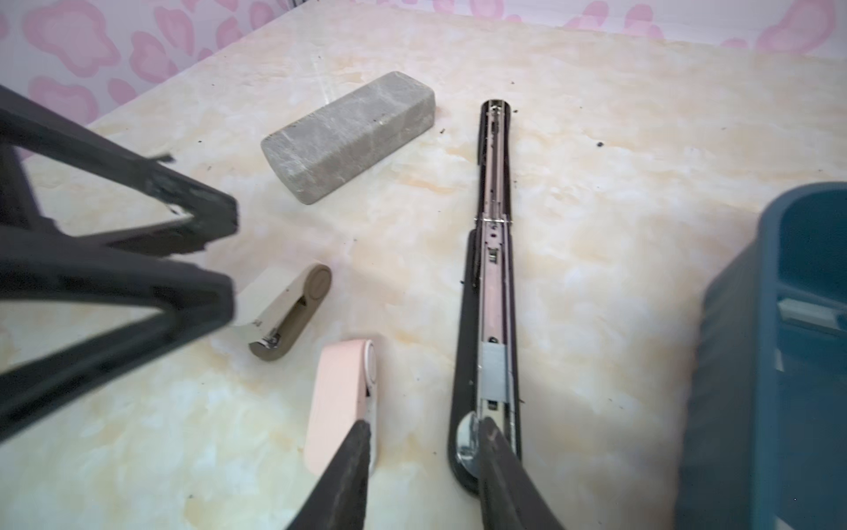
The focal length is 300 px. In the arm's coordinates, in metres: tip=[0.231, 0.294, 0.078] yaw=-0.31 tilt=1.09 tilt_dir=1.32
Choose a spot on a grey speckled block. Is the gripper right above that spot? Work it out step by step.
Grey speckled block: pixel (354, 131)
Going straight down, the gripper lands at: (432, 456)
Offset right in the picture ~ -0.059 m
Offset up in the picture ~ 0.225 m
Picture right, in the arm's axes = (cos(yaw), sin(yaw)) = (cos(-0.31), sin(-0.31)) = (0.952, -0.305)
Picture up, in the arm's axes = (-sin(yaw), cos(yaw)) = (0.305, 0.952)
Move = offset right * picture right + offset up * picture up = -0.059 * (0.952, -0.305) + 0.225 * (0.305, 0.952) = (0.012, 0.232) m
New position = tip + move = (0.231, 0.294) + (0.012, 0.232) = (0.243, 0.526) m
Length of the move = sqrt(0.012**2 + 0.232**2) = 0.232 m
Lined up (within 0.02 m)? 0.232 >= 0.02, so no
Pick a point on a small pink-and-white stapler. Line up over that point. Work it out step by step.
Small pink-and-white stapler: pixel (345, 381)
Going straight down, the gripper lands at: (432, 456)
Offset right in the picture ~ -0.039 m
Offset up in the picture ~ 0.027 m
Picture right, in the arm's axes = (cos(yaw), sin(yaw)) = (cos(-0.31), sin(-0.31)) = (0.952, -0.305)
Picture up, in the arm's axes = (-sin(yaw), cos(yaw)) = (0.305, 0.952)
Move = offset right * picture right + offset up * picture up = -0.039 * (0.952, -0.305) + 0.027 * (0.305, 0.952) = (-0.029, 0.038) m
New position = tip + move = (0.231, 0.294) + (-0.029, 0.038) = (0.202, 0.332) m
Length of the move = sqrt((-0.029)**2 + 0.038**2) = 0.048 m
Lined up to begin with (within 0.02 m)? 0.048 >= 0.02, so no
